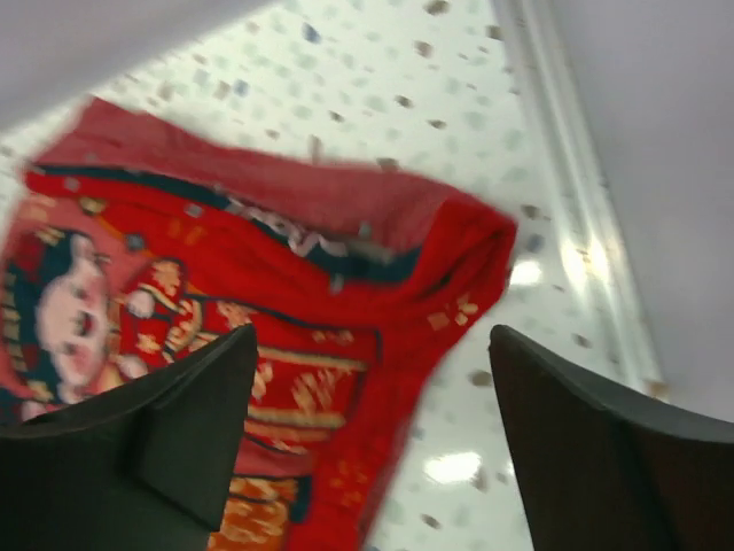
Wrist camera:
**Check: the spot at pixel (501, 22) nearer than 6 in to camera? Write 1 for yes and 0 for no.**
0

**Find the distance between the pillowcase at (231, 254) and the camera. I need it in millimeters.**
361

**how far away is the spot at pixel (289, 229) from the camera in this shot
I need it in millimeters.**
367

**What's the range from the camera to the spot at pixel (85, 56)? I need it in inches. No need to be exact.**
19

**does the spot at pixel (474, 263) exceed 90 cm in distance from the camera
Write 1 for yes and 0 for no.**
0

